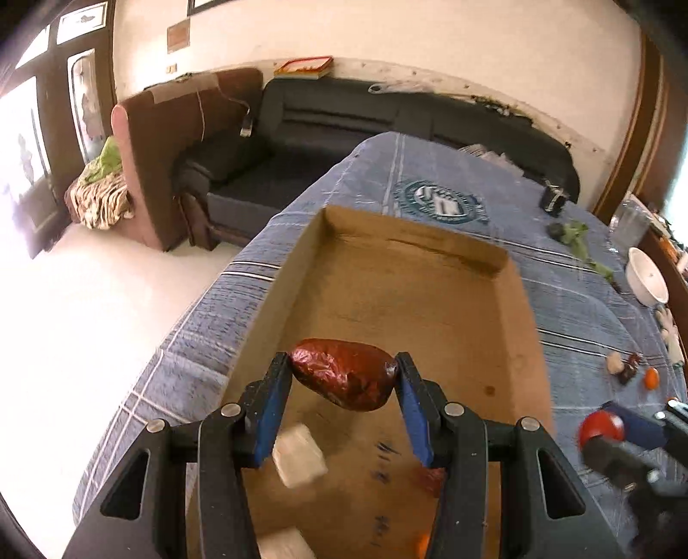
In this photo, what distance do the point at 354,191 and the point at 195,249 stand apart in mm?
1298

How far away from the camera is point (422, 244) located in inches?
9.87

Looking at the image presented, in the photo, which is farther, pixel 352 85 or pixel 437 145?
pixel 352 85

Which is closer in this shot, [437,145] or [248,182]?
[437,145]

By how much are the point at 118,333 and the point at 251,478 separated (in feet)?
4.24

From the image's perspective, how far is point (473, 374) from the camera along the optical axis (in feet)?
0.59

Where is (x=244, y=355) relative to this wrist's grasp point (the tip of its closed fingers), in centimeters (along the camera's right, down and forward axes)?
(-5.7, 0.3, 1.1)

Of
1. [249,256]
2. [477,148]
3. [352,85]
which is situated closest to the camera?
[249,256]

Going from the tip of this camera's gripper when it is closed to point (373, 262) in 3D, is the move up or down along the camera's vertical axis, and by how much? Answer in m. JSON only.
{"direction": "up", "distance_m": 0.060}

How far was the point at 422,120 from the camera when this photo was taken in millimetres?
1030

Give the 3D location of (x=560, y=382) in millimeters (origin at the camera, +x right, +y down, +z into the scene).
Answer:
(207, 89, 176)

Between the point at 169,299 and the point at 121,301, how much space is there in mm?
326

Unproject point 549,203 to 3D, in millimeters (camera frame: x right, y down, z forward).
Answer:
(423, -176, 399)

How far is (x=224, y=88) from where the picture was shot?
101.0cm

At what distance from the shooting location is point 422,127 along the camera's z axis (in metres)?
1.04

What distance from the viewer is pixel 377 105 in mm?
1052

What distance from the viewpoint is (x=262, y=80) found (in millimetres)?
1218

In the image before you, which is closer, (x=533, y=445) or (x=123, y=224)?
(x=533, y=445)

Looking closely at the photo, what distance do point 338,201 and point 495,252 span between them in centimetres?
19.0

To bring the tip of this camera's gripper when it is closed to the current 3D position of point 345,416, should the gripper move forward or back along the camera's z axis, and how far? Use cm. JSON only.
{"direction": "forward", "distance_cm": 2.2}

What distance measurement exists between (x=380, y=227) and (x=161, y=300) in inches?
48.69

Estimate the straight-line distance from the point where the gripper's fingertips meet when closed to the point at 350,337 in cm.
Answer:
6.2

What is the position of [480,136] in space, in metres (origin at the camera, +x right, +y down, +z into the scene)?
(0.652, -0.728, 0.976)

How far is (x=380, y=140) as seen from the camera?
1.635ft

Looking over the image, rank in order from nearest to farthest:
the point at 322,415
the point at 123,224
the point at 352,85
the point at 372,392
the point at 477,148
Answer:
the point at 372,392 < the point at 322,415 < the point at 477,148 < the point at 352,85 < the point at 123,224

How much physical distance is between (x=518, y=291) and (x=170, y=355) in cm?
29.7

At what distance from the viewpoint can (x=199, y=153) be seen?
3.341 ft
